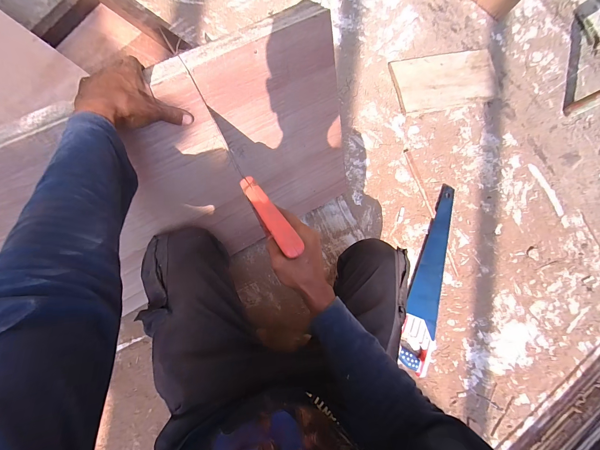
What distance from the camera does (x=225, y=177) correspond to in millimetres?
512

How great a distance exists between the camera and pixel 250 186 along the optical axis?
1.193ft

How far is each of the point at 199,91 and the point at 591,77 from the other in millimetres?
1372

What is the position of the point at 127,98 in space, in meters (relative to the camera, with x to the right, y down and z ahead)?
(-0.208, -0.152, 0.323)

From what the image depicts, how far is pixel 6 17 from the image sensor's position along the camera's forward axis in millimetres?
555

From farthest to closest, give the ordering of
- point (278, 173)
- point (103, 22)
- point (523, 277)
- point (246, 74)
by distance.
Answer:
point (523, 277)
point (103, 22)
point (278, 173)
point (246, 74)

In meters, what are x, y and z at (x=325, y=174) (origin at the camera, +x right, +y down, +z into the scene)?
(0.061, -0.122, 0.652)

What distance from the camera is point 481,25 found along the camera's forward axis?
894 mm

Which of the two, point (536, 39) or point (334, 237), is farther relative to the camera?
point (536, 39)

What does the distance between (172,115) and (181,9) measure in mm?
595

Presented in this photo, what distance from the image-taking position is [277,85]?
1.478 feet

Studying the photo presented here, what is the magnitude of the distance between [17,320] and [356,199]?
28.07 inches

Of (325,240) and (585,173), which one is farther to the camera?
(585,173)

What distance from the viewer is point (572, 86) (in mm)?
960

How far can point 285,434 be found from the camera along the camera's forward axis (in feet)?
1.02

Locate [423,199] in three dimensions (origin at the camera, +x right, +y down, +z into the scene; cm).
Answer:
(37.6, -7.9, 81.5)

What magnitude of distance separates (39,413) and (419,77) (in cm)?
101.4

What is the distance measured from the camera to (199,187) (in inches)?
19.85

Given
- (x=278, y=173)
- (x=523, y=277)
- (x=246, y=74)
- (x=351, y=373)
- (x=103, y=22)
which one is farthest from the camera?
(x=523, y=277)

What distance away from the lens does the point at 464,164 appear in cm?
85.5

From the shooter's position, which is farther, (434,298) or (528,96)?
(528,96)

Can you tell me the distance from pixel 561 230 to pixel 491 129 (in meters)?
0.41

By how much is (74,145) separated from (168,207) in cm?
23.2
